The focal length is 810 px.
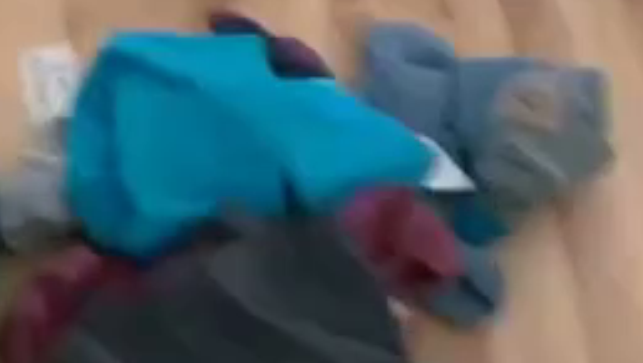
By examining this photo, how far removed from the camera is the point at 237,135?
1.513 ft

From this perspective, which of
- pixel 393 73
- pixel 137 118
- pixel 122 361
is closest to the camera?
pixel 122 361

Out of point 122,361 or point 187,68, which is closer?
point 122,361

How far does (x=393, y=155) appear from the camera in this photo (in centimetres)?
46.8

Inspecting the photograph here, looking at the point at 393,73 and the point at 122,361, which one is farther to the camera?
the point at 393,73

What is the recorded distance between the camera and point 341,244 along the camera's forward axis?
0.40 meters

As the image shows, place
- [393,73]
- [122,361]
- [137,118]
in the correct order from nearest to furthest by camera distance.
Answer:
[122,361]
[137,118]
[393,73]

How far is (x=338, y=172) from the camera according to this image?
0.46m

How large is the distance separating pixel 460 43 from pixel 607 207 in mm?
155

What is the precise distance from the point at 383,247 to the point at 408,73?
15.4 centimetres

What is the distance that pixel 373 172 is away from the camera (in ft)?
1.51

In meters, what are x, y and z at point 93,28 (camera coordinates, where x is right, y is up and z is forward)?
(-0.172, 0.116, 0.600)

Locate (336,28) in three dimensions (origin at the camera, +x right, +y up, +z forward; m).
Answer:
(0.007, 0.110, 0.617)

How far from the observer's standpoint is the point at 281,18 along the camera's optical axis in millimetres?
620

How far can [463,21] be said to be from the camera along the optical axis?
63.0 centimetres

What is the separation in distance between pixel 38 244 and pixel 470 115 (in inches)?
11.04

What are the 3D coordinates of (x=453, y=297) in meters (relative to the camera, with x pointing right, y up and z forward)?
(0.074, -0.068, 0.493)

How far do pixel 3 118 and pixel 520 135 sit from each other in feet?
1.11

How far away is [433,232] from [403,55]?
16.3 cm

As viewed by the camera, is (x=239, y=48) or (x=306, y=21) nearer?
(x=239, y=48)

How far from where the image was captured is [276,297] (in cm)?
39.3

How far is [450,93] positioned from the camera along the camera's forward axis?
0.55 meters

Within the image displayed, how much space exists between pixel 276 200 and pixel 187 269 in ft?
0.25
